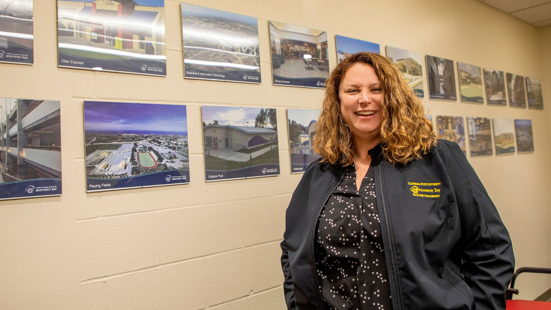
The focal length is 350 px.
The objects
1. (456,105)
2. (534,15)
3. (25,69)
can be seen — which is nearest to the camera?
(25,69)

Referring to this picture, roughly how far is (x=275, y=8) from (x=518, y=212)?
3.33m

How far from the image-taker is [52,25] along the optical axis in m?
1.39

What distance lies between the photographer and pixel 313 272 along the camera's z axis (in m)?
1.19

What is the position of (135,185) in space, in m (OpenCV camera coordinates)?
(-0.62, 0.14, 1.52)

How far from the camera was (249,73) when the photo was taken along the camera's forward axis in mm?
1944

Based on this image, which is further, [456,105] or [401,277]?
[456,105]

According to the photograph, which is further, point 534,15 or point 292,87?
point 534,15

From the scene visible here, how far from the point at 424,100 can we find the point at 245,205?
1.93 m

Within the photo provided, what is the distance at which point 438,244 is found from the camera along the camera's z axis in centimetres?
107

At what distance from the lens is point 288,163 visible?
2.08m

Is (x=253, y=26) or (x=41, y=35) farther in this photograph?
(x=253, y=26)

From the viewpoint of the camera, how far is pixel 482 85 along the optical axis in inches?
143

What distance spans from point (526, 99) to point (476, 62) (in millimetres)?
1125

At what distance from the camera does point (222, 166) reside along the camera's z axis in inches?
70.6

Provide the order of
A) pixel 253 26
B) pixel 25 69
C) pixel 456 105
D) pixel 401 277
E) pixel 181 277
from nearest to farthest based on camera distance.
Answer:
pixel 401 277, pixel 25 69, pixel 181 277, pixel 253 26, pixel 456 105

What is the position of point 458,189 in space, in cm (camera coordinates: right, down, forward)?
(57, 11, 111)

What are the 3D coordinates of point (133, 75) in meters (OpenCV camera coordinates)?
(-0.64, -0.36, 1.57)

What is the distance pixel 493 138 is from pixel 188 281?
3394 mm

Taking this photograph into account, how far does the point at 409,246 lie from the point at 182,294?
1.07 m

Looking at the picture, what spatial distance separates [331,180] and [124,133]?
0.92 m

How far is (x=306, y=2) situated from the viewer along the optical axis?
2273 millimetres

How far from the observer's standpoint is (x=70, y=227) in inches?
53.2
